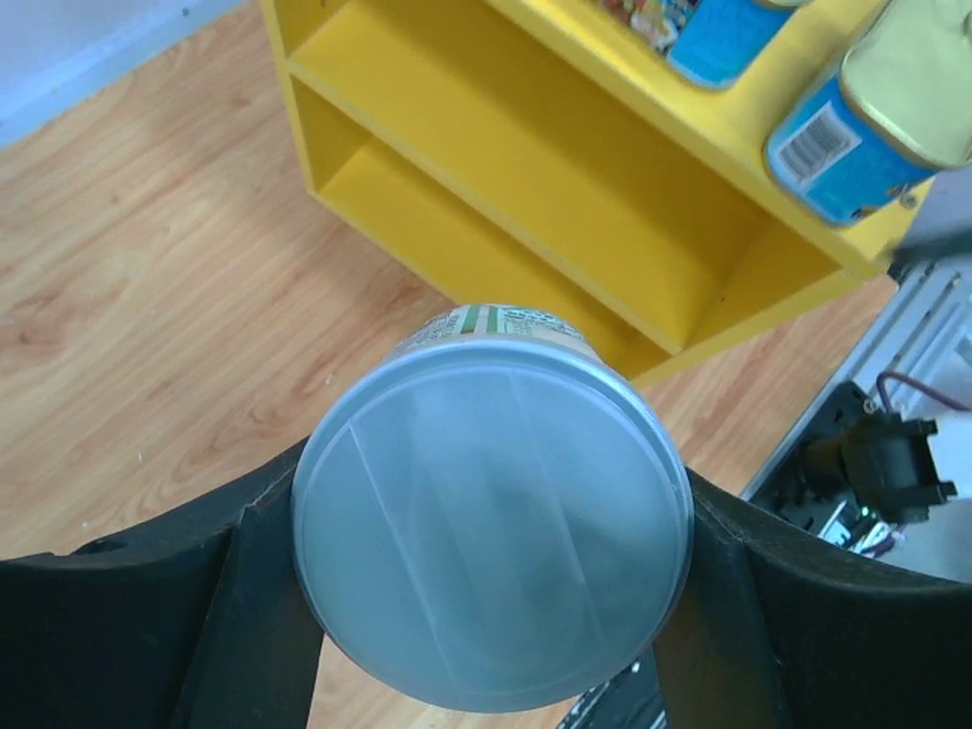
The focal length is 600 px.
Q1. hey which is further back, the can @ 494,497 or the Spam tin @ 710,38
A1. The Spam tin.

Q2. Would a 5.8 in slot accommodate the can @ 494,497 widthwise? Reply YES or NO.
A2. YES.

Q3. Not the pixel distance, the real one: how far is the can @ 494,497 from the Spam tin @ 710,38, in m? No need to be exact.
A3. About 0.21 m.

